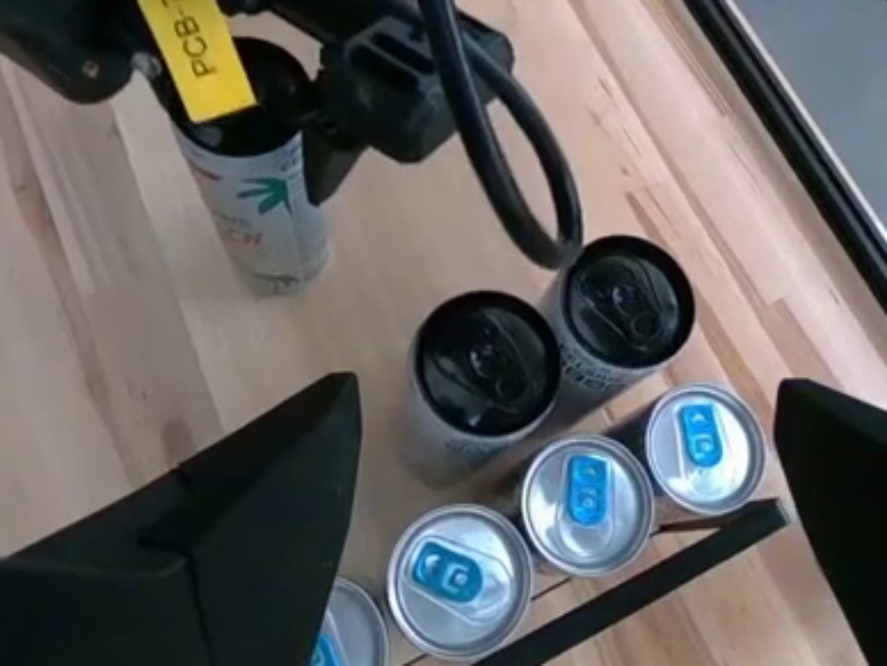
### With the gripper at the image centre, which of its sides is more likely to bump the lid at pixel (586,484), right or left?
right

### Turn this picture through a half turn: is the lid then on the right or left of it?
left

